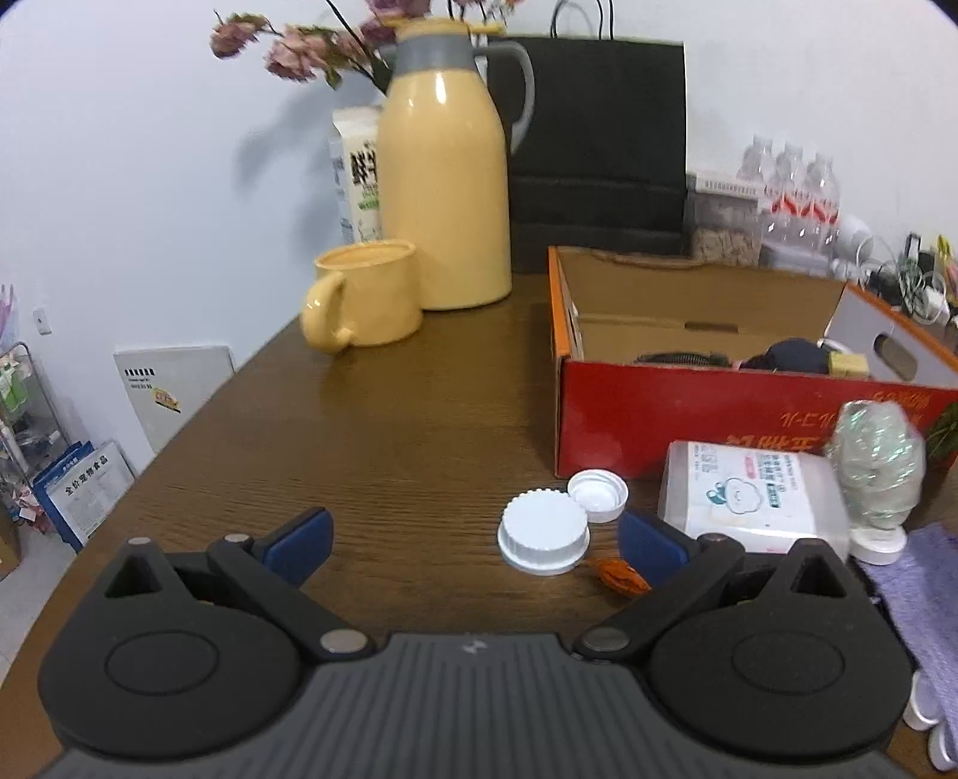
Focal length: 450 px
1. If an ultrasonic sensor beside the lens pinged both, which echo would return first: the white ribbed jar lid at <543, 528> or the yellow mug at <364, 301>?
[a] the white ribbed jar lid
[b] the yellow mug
[a] the white ribbed jar lid
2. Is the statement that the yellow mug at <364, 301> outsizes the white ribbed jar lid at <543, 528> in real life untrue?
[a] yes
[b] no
[b] no
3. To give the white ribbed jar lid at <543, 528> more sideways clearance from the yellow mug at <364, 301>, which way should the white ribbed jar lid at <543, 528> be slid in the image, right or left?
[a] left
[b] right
[b] right
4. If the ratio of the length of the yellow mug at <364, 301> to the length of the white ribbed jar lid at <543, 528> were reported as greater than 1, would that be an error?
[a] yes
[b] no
[b] no
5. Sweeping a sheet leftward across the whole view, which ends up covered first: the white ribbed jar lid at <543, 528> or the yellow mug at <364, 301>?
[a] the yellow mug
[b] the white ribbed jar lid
[b] the white ribbed jar lid
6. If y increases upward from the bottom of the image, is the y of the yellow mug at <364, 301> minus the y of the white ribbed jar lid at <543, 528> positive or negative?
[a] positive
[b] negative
[a] positive
